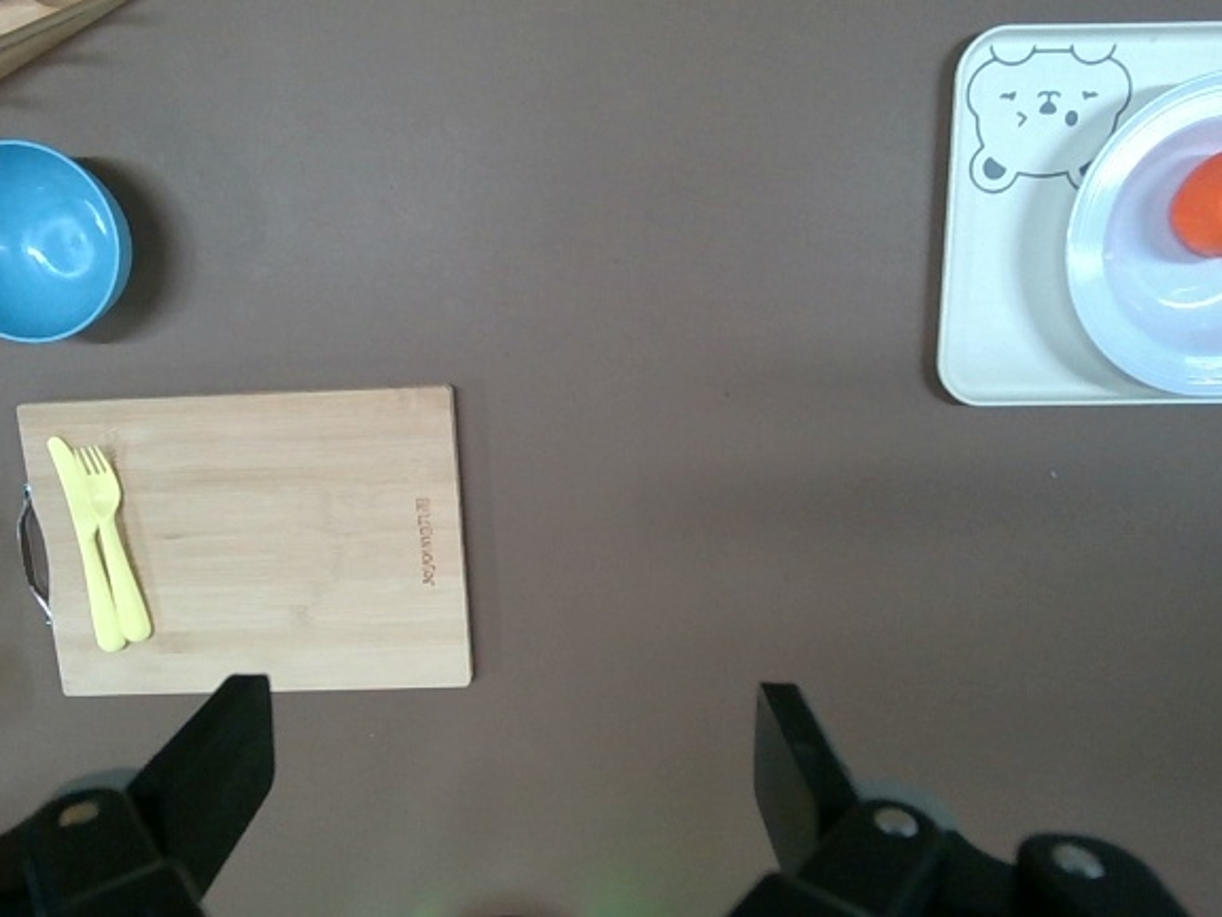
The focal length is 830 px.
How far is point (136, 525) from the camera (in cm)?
63.2
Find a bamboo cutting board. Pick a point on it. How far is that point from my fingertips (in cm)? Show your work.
Where the fingertips would meet: pixel (515, 727), depth ≈ 16.4 cm
Bamboo cutting board: pixel (289, 518), depth ≈ 62.8 cm
Ahead = object depth − fingertip depth = 62.8 − 16.4 = 46.4 cm
Right of the fingertips ≈ -20.2 cm
Down from the fingertips ≈ 1.6 cm
Straight-line distance = √(ahead² + right² + down²) = √(46.4² + (-20.2)² + 1.6²) = 50.6 cm
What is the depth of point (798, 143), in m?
0.588
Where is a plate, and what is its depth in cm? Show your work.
Position in the image: (1157, 302)
Edge pixels: (1151, 102), (1151, 385)
Apparent size = 385 − 102 = 283 px
True size ≈ 20.0 cm
Distance = focal length × true size ÷ apparent size = 830 × 20.0 ÷ 283 = 58.7 cm
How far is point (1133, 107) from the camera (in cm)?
58.1
